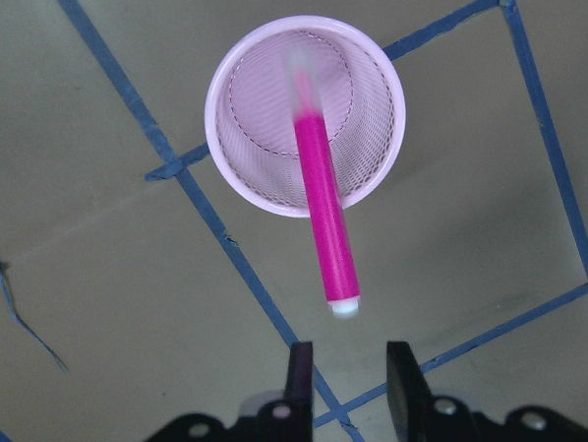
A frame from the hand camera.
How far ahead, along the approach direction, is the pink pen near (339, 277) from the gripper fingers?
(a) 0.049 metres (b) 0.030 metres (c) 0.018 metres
b
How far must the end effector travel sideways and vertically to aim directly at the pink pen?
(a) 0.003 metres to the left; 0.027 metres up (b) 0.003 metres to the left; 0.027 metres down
a
